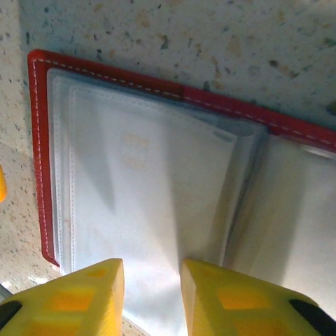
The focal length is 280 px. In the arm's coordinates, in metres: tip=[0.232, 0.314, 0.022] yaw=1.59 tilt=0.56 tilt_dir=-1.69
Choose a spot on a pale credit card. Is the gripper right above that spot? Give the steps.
Pale credit card: pixel (135, 153)
Going straight down, the gripper lands at: (161, 262)
Gap right in the image ~ -0.008 m
Gap up in the image ~ 0.040 m
Image right, in the arm's axes = (cos(yaw), sin(yaw)) = (cos(1.59), sin(1.59)) = (-0.019, 1.000)
Image up, in the arm's axes = (-sin(yaw), cos(yaw)) = (-1.000, -0.019)
Move = gap right * image right + gap up * image up = -0.008 * (-0.019, 1.000) + 0.040 * (-1.000, -0.019) = (-0.040, -0.009) m
New position = tip + move = (0.232, 0.314) + (-0.040, -0.009) = (0.192, 0.305) m
Distance to move = sqrt((-0.040)**2 + (-0.009)**2) = 0.041 m
Lined up (within 0.02 m)? 0.041 >= 0.02, so no
